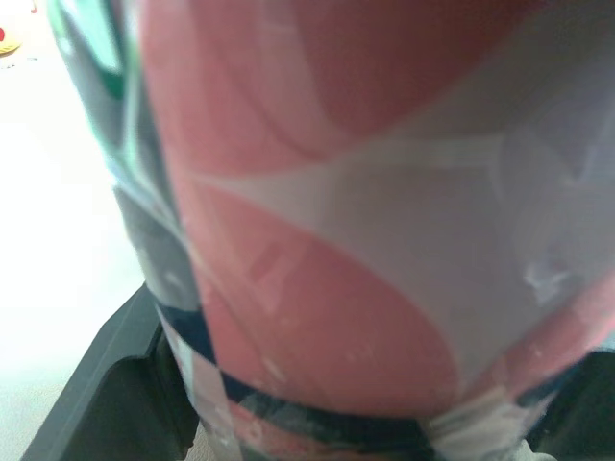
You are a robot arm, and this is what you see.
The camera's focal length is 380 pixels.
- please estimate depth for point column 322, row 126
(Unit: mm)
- Roughly 39 mm from the viewpoint.
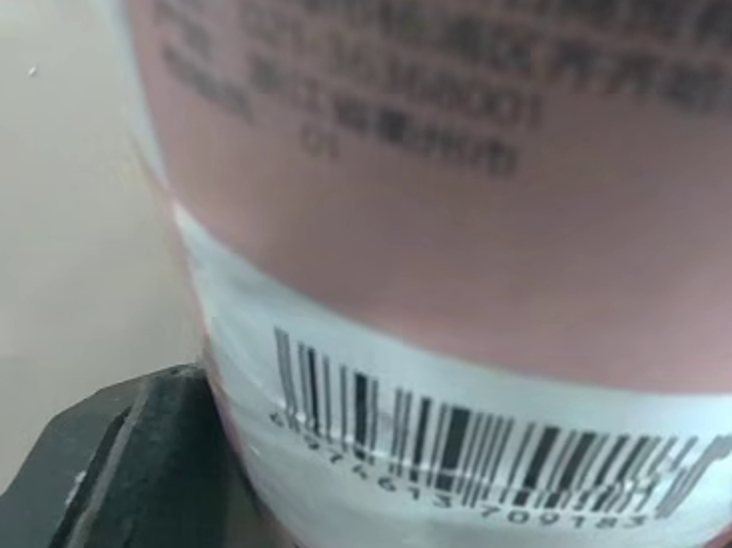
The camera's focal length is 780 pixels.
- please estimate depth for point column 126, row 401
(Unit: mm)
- Roughly 74 mm from the viewpoint.
